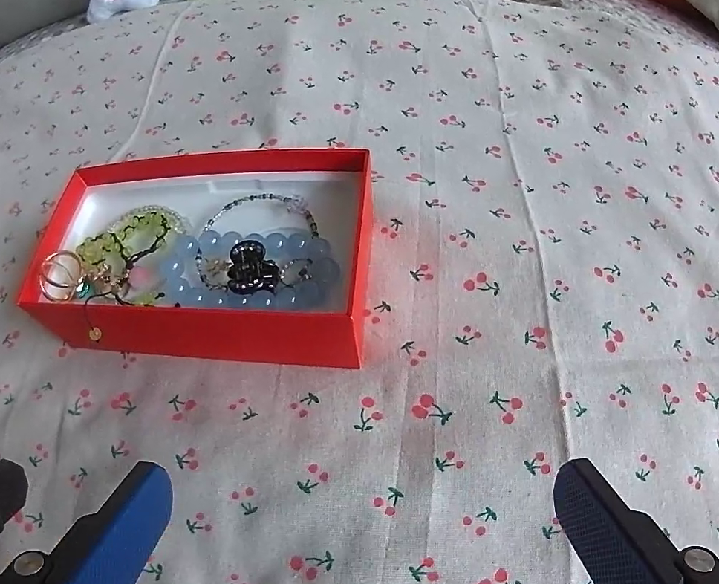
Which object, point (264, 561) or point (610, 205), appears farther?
point (610, 205)

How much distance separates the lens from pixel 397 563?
16.1 cm

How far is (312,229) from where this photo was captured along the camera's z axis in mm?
217

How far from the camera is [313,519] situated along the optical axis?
0.568 ft

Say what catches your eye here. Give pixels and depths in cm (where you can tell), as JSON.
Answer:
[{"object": "thin dark bead bracelet", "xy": [258, 204]}, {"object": "green bead bracelet", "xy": [132, 230]}, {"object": "red box", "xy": [214, 334], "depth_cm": 19.7}, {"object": "blue bead bracelet", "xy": [322, 271]}, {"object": "small yellow bead", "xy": [93, 334], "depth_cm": 21.1}, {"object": "black hair clip", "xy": [250, 264], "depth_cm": 19.5}]

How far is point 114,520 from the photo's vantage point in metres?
0.074

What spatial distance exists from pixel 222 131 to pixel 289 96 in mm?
56

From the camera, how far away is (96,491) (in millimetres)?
182

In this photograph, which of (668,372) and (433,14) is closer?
(668,372)

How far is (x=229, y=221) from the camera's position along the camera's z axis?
0.732 ft

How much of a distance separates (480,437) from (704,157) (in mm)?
320

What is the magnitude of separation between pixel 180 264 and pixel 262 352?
58mm

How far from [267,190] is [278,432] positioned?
0.119 meters

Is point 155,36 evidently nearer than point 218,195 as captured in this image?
No

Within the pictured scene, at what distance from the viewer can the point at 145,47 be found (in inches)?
14.27

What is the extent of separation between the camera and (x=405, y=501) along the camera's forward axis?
17.5cm

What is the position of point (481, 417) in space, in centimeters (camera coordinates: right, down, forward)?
(5.5, 5.6, 19.6)

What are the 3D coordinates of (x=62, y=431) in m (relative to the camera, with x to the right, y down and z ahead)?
(-0.160, 0.071, 0.200)
